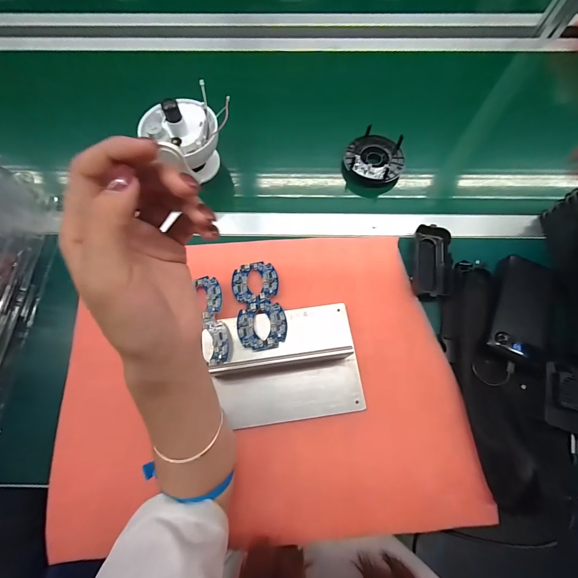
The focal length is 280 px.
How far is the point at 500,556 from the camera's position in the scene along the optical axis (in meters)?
0.437

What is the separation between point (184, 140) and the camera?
439 mm

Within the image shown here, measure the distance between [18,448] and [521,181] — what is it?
0.873m

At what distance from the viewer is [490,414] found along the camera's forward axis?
34.4cm

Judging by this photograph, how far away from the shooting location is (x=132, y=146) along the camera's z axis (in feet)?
0.433

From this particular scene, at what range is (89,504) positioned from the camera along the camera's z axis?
0.378m

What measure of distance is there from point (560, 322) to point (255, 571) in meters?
0.499

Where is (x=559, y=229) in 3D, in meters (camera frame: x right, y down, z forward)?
(0.406, -0.089, 0.426)

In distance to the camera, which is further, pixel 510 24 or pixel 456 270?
pixel 510 24

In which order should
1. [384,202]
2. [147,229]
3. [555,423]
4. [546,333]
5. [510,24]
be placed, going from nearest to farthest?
1. [147,229]
2. [555,423]
3. [546,333]
4. [384,202]
5. [510,24]

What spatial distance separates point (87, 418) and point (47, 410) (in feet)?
0.341

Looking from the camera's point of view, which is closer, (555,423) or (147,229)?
(147,229)

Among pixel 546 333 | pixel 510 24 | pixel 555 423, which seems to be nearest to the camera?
pixel 555 423

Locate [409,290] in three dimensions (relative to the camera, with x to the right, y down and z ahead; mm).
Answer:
(174, 2, 411)

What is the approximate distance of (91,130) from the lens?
3.854 ft

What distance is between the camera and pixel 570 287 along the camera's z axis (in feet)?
1.334

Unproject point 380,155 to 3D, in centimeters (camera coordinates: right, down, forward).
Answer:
(15.8, -23.2, 49.2)

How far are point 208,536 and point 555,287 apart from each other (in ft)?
1.804

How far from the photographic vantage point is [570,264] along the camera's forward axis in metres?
0.408

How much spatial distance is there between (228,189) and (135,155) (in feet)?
1.402

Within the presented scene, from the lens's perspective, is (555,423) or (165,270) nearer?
(165,270)

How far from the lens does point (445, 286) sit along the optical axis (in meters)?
0.410

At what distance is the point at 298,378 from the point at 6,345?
0.395 metres
